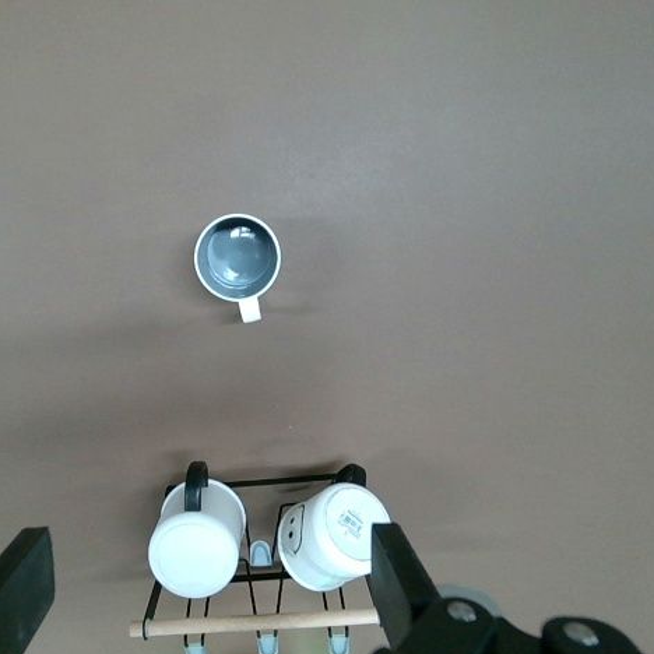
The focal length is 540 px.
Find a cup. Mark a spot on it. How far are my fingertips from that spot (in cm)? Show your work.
Where the fingertips would meet: at (212, 534), depth: about 16.4 cm
Cup: at (236, 250), depth: about 57.0 cm
Ahead = object depth - fingertip depth = 57.0 - 16.4 = 40.6 cm
Right of the fingertips: about -0.1 cm
Down from the fingertips: about -15.1 cm
Straight-line distance = sqrt(ahead^2 + right^2 + down^2) = sqrt(40.6^2 + (-0.1)^2 + (-15.1)^2) = 43.3 cm
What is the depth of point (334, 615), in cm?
51.7
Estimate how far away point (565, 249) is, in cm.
59.9
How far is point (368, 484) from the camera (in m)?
0.66
